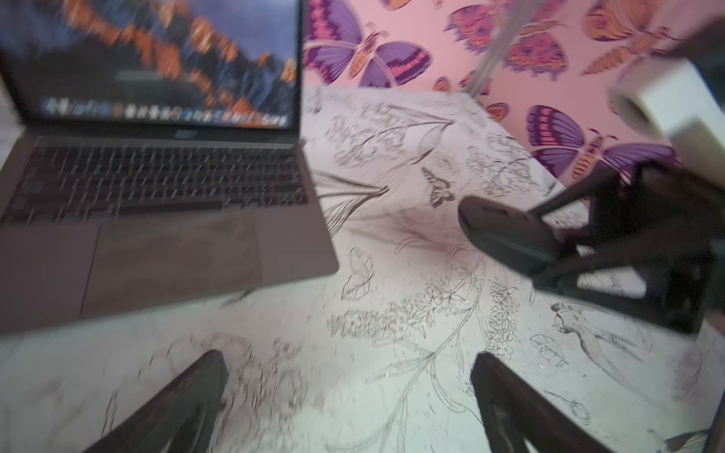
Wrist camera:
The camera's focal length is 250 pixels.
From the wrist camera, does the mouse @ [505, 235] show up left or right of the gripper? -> right
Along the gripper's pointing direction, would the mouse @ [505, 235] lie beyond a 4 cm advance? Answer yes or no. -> yes
